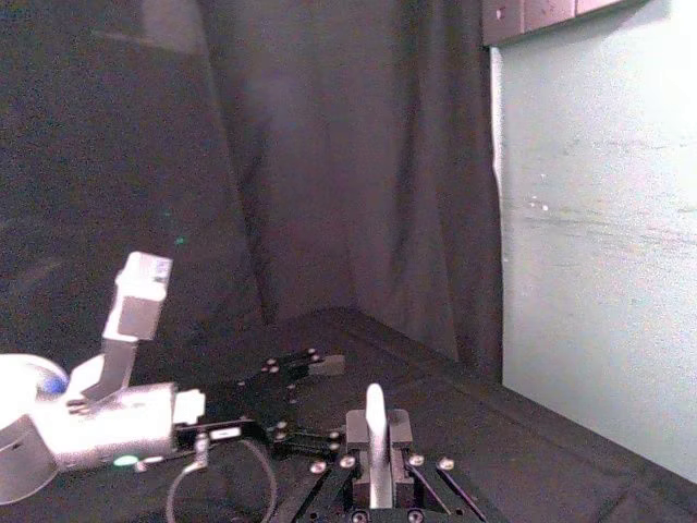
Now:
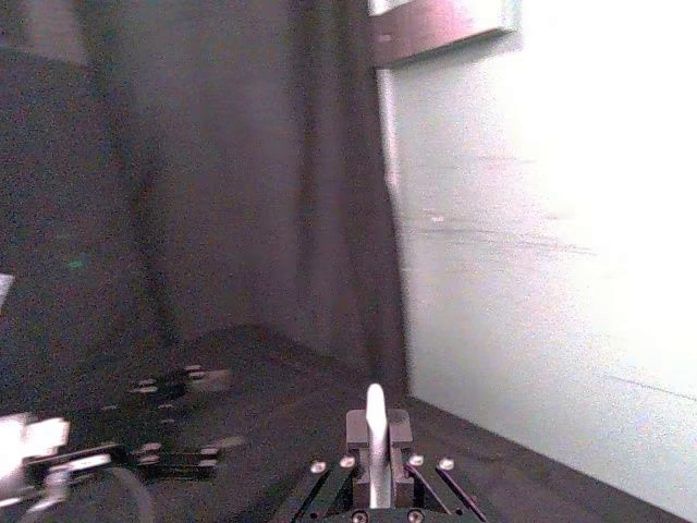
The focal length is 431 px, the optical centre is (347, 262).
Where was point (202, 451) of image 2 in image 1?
[328, 434]
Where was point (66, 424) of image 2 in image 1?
[204, 395]
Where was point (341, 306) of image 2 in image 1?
[434, 294]
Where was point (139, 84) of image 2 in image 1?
[252, 69]
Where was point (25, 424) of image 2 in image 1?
[172, 393]
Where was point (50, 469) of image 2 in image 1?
[195, 436]
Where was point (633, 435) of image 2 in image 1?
out of view
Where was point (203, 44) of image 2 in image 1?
[311, 27]
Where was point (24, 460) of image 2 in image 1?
[173, 426]
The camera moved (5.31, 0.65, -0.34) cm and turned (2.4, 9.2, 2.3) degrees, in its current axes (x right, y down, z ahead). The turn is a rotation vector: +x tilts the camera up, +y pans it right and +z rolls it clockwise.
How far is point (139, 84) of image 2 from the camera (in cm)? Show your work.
Same point in image 1: (252, 69)
Lens distortion: small
Corrected for the turn = (252, 69) rotated by (-2.4, -9.2, -2.3) degrees = (171, 87)
Disparity in x = 171 − 139 = 32 px
Pixels from centre = 171 − 347 = -176 px
Depth = (focal length × move right − pixels from centre × move ahead) / disparity = (431 × 5.31 − (-176) × (-0.34)) / 32 = (2288.61 − 59.84) / 32 = 2228.77 / 32 = 69.6 cm
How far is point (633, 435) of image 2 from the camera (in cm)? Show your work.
Same point in image 1: out of view, so can't triangulate
Estimated depth ≈ 65.6 cm
